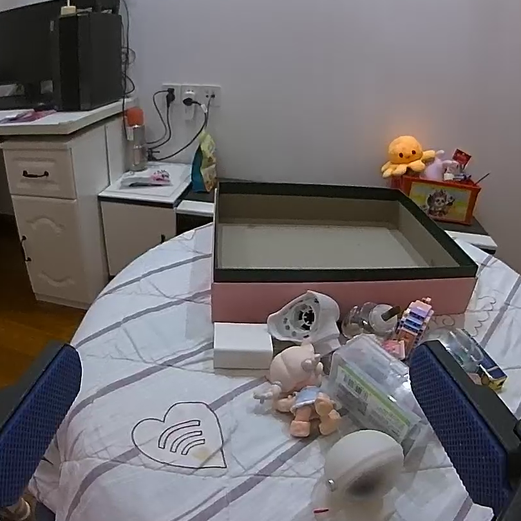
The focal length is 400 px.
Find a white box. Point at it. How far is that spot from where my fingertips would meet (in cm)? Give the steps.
Where the fingertips would meet: at (240, 333), depth ≈ 13.1 cm
White box: at (242, 344), depth ≈ 32.1 cm
Ahead = object depth - fingertip depth = 32.1 - 13.1 = 19.0 cm
Right of the fingertips ≈ 0.1 cm
Down from the fingertips ≈ 6.1 cm
Straight-line distance = √(ahead² + right² + down²) = √(19.0² + 0.1² + 6.1²) = 20.0 cm
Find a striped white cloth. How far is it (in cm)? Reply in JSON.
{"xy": [152, 519], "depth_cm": 19.2}
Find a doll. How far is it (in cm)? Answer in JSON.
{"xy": [295, 370], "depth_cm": 28.4}
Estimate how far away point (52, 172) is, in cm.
121.3
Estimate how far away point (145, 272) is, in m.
0.45
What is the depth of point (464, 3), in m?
1.21
